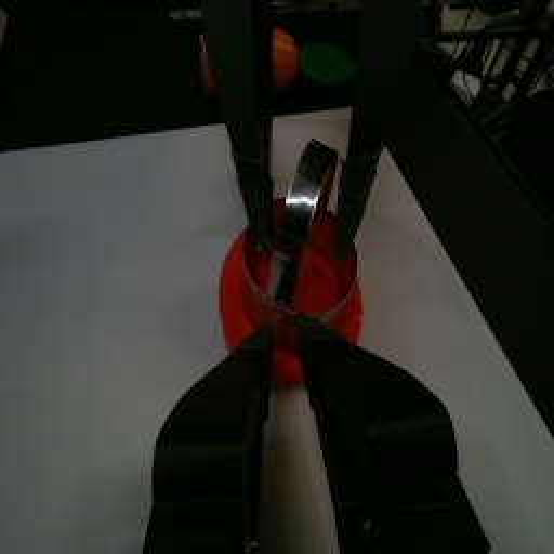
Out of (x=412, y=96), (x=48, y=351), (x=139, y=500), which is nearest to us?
(x=139, y=500)

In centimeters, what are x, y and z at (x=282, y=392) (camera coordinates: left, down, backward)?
(-0.3, 4.3, -16.7)

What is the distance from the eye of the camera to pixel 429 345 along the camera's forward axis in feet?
0.610

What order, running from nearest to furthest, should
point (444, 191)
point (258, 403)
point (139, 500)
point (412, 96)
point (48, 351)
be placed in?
point (258, 403)
point (139, 500)
point (48, 351)
point (444, 191)
point (412, 96)

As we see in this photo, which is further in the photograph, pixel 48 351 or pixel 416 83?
pixel 416 83

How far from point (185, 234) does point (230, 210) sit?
0.032 m

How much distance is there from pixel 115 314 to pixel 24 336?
4.3 cm

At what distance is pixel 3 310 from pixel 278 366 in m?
0.144

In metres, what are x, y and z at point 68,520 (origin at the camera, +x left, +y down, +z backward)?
(0.084, 0.073, -0.134)

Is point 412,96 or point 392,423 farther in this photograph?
point 412,96

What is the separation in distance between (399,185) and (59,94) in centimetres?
26.5

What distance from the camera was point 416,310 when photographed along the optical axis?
196mm

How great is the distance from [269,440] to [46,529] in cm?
9.2

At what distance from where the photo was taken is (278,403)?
16.5 cm

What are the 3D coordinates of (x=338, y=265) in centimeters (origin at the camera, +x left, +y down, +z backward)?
(-3.0, -0.5, -16.4)

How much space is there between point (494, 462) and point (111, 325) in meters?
0.196

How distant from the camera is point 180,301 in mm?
185

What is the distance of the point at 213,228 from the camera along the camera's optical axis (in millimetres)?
211

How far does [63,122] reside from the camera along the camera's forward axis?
0.246 metres

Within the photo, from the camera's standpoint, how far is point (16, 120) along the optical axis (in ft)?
0.793

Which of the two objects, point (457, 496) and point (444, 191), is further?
point (444, 191)

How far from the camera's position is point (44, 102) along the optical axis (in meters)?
0.254

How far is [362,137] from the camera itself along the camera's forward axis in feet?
0.423
